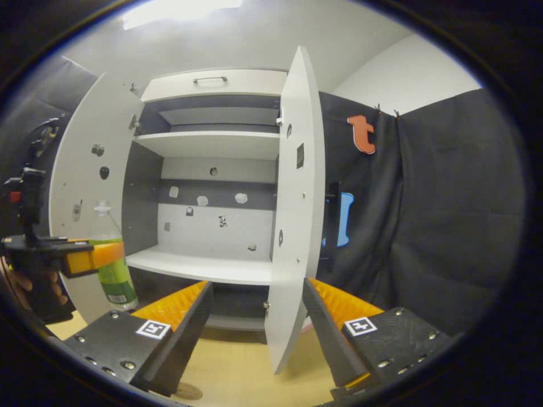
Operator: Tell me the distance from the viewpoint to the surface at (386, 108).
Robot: About 113.0 cm from the camera.
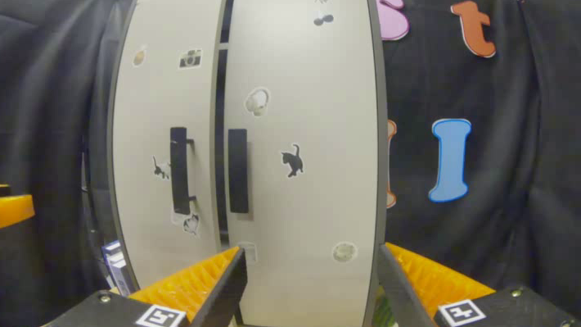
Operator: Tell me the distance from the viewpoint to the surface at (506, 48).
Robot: About 69.9 cm from the camera.
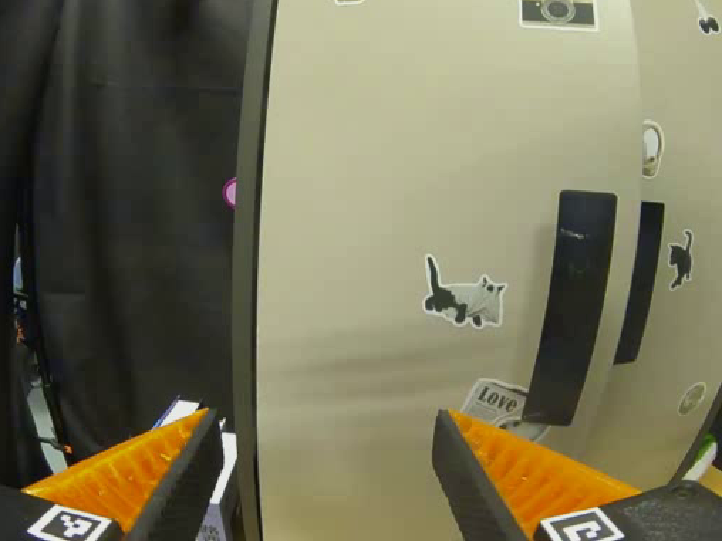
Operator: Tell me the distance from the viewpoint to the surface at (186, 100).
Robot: About 62.5 cm from the camera.
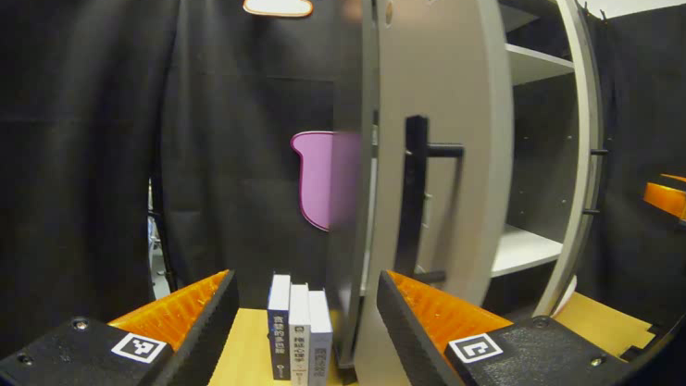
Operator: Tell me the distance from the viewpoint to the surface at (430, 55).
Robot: About 20.2 cm from the camera.
